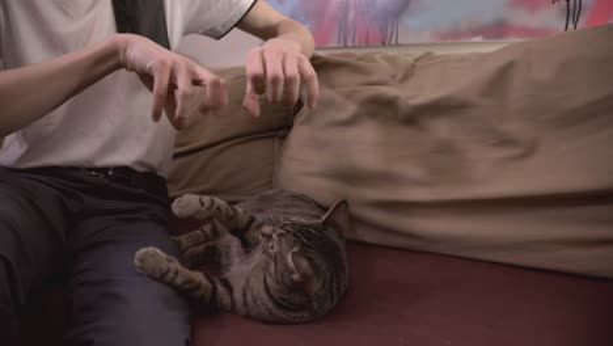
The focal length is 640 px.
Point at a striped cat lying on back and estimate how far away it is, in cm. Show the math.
Location: (258, 256)
Edges: (138, 253), (345, 258)
Size in pixels = √((345 - 138)² + (258 - 253)²) = 207 px
True size ≈ 36.0 cm
Depth = focal length · true size / size in pixels = 640 · 36.0 / 207 = 111.3 cm
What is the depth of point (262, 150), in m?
1.50
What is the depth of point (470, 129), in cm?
124.8
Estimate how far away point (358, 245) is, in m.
1.35
